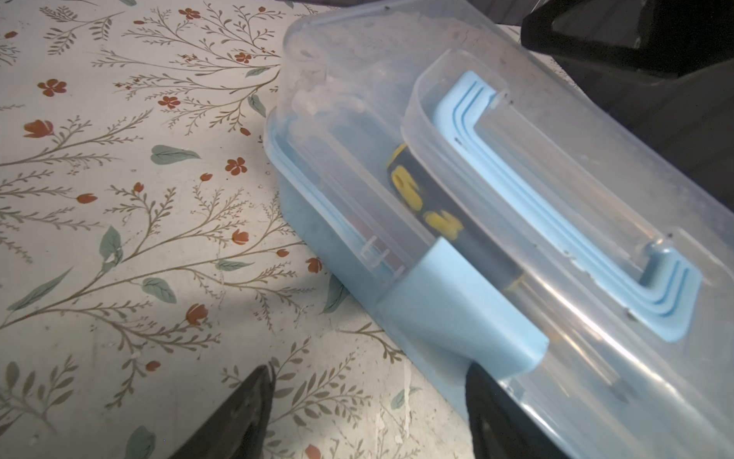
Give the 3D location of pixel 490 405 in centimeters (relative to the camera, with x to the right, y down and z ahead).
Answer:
(3.6, 4.7, 7.5)

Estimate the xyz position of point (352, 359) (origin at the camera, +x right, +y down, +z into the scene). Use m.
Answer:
(-0.009, 0.081, 0.175)

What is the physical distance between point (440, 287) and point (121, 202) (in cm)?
21.5

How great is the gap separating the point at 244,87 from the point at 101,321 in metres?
0.210

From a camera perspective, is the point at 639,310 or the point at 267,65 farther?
the point at 267,65

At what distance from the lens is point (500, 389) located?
3.07 inches

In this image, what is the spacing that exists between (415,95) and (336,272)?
0.122 metres

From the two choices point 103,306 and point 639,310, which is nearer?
point 639,310

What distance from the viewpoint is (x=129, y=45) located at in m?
0.240

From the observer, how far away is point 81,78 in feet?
0.693

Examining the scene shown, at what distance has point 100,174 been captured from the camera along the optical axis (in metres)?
0.183

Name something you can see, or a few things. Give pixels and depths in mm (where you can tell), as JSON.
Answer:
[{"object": "blue latch", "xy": [459, 305], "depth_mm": 87}, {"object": "black-and-yellow handle", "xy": [414, 194]}]

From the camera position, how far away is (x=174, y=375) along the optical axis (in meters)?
0.146

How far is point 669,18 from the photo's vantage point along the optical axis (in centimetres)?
13.2

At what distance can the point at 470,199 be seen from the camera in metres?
0.097

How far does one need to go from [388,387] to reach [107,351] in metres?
0.163

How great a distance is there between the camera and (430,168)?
0.328 ft

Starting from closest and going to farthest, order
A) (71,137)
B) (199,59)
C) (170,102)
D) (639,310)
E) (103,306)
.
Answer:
(639,310) < (103,306) < (71,137) < (170,102) < (199,59)
